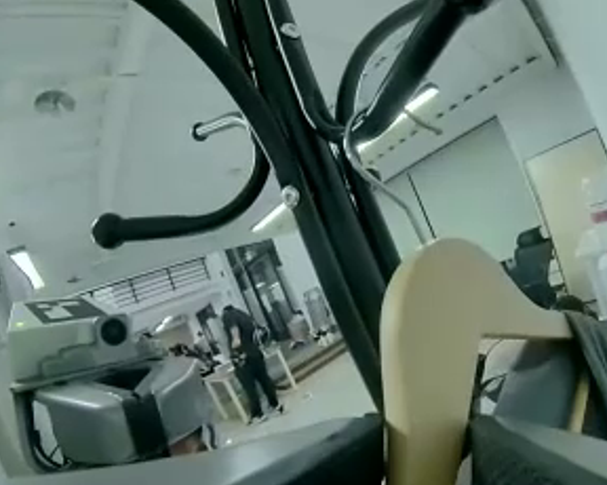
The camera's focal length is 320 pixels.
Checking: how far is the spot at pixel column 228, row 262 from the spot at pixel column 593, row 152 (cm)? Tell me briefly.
Around 498 centimeters.
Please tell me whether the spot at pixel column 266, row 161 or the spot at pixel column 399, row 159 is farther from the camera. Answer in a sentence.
It's the spot at pixel column 399, row 159.
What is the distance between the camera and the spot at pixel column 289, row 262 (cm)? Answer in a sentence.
It's 479 centimeters away.
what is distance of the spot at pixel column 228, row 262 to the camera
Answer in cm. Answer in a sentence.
The spot at pixel column 228, row 262 sits about 507 centimeters away.
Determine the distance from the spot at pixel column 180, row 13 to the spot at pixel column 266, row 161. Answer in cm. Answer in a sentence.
The distance is about 9 centimeters.
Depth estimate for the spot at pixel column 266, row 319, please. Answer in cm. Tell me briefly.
Depth: 482 centimeters.
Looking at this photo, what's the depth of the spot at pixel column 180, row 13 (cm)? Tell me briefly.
Approximately 15 centimeters.
